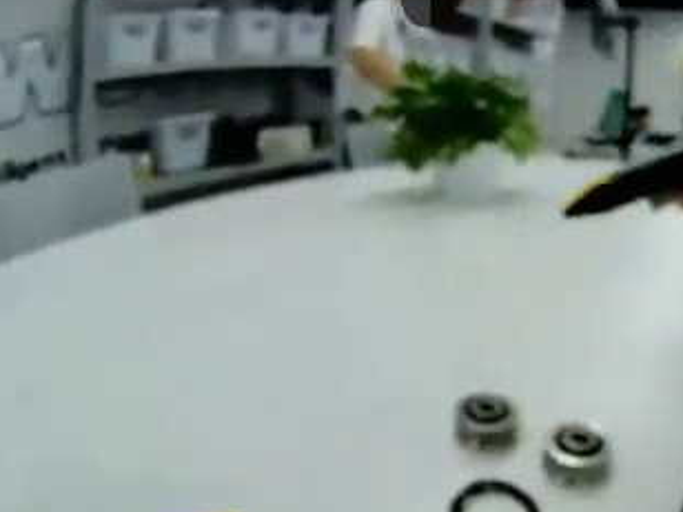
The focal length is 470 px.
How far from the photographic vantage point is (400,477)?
254 millimetres

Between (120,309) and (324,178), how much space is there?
2.991ft

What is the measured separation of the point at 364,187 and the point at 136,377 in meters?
0.891

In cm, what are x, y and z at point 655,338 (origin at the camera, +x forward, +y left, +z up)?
(36.2, -28.8, -7.5)

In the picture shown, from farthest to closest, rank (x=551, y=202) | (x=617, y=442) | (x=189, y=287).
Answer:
(x=551, y=202), (x=189, y=287), (x=617, y=442)

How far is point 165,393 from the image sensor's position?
1.205 ft

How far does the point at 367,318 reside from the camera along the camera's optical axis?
0.469 meters

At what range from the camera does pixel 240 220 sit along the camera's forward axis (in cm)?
94.9

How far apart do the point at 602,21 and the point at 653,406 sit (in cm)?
221.0

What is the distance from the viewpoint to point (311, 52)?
7.971 ft

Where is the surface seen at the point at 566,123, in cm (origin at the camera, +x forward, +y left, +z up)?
(435.1, -224.0, 144.4)

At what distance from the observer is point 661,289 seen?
469 millimetres

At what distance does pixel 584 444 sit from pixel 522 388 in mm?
93

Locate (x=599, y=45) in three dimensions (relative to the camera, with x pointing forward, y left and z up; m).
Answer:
(1.820, -1.126, 1.040)

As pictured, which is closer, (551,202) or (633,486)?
(633,486)

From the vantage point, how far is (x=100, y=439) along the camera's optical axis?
0.311 meters

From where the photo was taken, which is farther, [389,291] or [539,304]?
[389,291]

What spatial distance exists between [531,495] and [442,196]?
85.4cm

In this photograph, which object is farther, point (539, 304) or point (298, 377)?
point (539, 304)

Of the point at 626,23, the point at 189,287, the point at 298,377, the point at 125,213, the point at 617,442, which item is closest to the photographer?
the point at 617,442

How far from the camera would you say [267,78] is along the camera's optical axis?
2925 millimetres

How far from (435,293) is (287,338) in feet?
0.573

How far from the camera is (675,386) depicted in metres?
0.288
